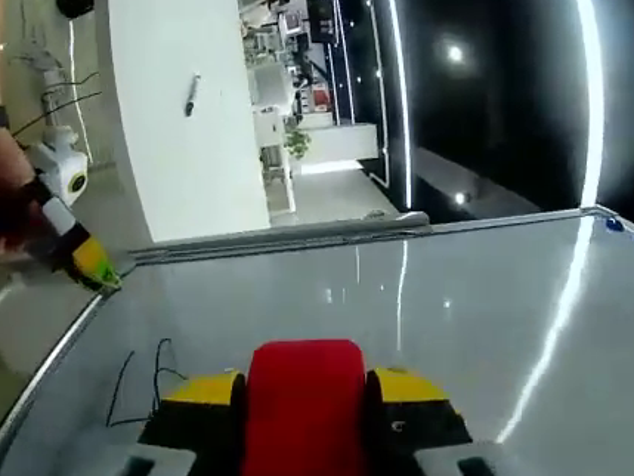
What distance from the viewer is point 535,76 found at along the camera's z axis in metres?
1.71

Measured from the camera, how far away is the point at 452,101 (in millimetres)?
2923

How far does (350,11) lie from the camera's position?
529.9cm

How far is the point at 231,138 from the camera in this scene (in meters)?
0.88

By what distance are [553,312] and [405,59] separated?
4374 mm

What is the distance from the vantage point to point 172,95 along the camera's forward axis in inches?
17.62

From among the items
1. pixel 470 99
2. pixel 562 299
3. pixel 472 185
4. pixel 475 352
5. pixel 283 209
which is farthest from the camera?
pixel 283 209

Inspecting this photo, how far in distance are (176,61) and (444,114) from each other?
11.151ft

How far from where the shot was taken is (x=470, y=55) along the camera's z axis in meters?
2.39

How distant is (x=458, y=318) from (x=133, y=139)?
0.39m

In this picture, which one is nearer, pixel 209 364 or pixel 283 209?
pixel 209 364

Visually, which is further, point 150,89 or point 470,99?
point 470,99

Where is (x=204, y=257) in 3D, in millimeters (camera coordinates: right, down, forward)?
(-101, 18, 267)

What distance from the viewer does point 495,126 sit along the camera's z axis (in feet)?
7.79

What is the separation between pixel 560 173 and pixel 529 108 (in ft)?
1.91

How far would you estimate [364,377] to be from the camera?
0.349 feet

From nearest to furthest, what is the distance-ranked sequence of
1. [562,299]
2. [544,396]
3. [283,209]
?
[544,396]
[562,299]
[283,209]

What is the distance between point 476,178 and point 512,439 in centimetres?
322.1

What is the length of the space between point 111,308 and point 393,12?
4654 millimetres

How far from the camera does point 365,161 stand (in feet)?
20.69

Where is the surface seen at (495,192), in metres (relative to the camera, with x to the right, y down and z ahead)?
(1.685, -0.419, 2.562)

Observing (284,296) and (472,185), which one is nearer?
(284,296)

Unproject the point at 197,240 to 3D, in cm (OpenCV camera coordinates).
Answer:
(-11.4, 0.2, 28.1)
